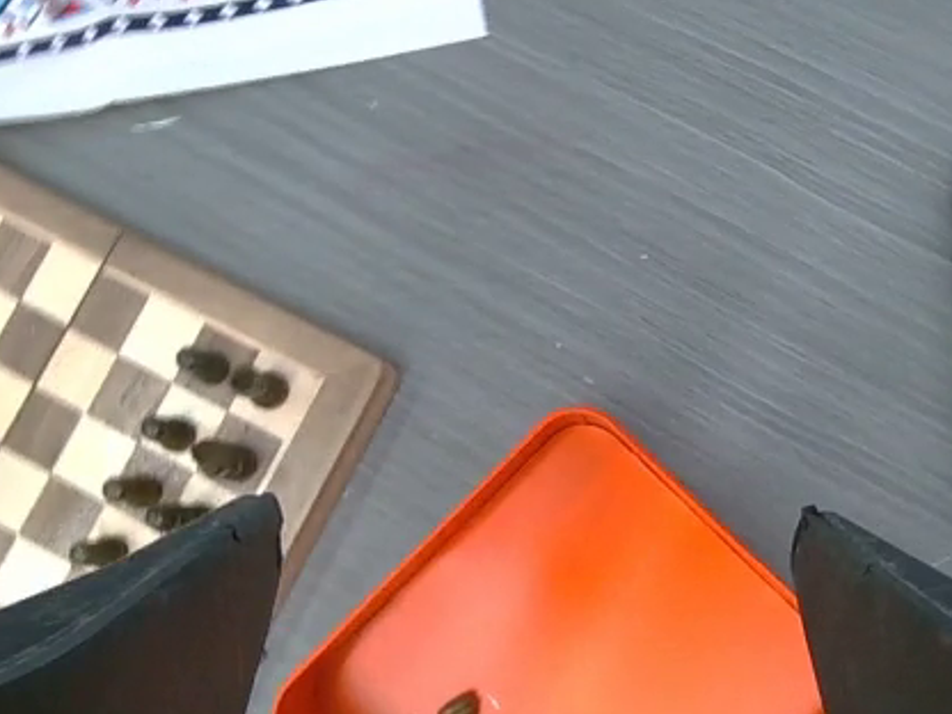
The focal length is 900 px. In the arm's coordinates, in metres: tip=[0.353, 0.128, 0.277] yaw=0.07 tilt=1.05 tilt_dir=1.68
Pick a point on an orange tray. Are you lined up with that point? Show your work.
Orange tray: pixel (630, 651)
Going straight down, the gripper lands at: (580, 558)
Gap right in the image ~ 0.021 m
Gap up in the image ~ -0.041 m
Image right, in the arm's axes = (cos(yaw), sin(yaw)) = (cos(0.07), sin(0.07)) = (0.998, 0.070)
Image up, in the arm's axes = (-sin(yaw), cos(yaw)) = (-0.070, 0.998)
Move = gap right * image right + gap up * image up = 0.021 * (0.998, 0.070) + (-0.041) * (-0.070, 0.998) = (0.024, -0.039) m
Target = tip + move = (0.353, 0.128) + (0.024, -0.039) = (0.377, 0.089) m
Length of the move = sqrt(0.024**2 + (-0.039)**2) = 0.046 m
Lined up (within 0.02 m)? 0.046 >= 0.02, so no
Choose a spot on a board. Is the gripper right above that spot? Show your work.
Board: pixel (1, 330)
Going straight down, the gripper lands at: (580, 558)
Gap right in the image ~ -0.269 m
Gap up in the image ~ 0.102 m
Image right, in the arm's axes = (cos(yaw), sin(yaw)) = (cos(0.07), sin(0.07)) = (0.998, 0.070)
Image up, in the arm's axes = (-sin(yaw), cos(yaw)) = (-0.070, 0.998)
Move = gap right * image right + gap up * image up = -0.269 * (0.998, 0.070) + 0.102 * (-0.070, 0.998) = (-0.276, 0.083) m
Target = tip + move = (0.353, 0.128) + (-0.276, 0.083) = (0.077, 0.211) m
Length of the move = sqrt((-0.276)**2 + 0.083**2) = 0.288 m
Lined up (within 0.02 m)? 0.288 >= 0.02, so no
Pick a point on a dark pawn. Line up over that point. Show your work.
Dark pawn: pixel (223, 461)
Going straight down, the gripper lands at: (580, 558)
Gap right in the image ~ -0.155 m
Gap up in the image ~ 0.040 m
Image right, in the arm's axes = (cos(yaw), sin(yaw)) = (cos(0.07), sin(0.07)) = (0.998, 0.070)
Image up, in the arm's axes = (-sin(yaw), cos(yaw)) = (-0.070, 0.998)
Move = gap right * image right + gap up * image up = -0.155 * (0.998, 0.070) + 0.040 * (-0.070, 0.998) = (-0.157, 0.029) m
Target = tip + move = (0.353, 0.128) + (-0.157, 0.029) = (0.196, 0.157) m
Length of the move = sqrt((-0.157)**2 + 0.029**2) = 0.160 m
Lined up already (within 0.02 m)? 0.160 >= 0.02, so no
